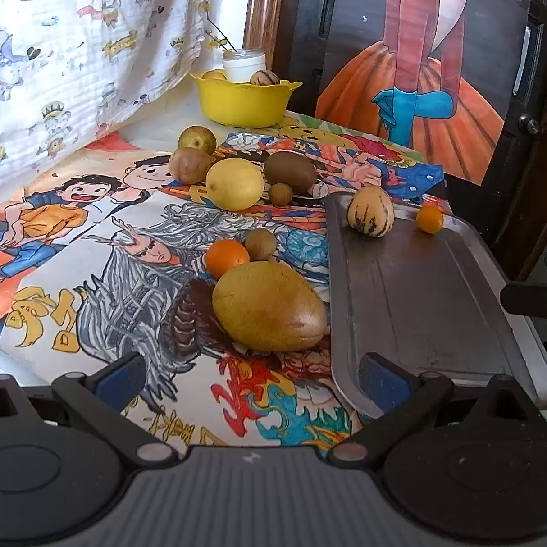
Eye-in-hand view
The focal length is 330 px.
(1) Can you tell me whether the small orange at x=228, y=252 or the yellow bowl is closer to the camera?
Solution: The small orange.
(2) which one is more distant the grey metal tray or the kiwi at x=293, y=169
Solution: The kiwi.
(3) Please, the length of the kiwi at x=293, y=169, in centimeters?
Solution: 6.4 cm.
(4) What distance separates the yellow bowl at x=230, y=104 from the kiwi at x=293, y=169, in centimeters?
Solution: 26.9 cm.
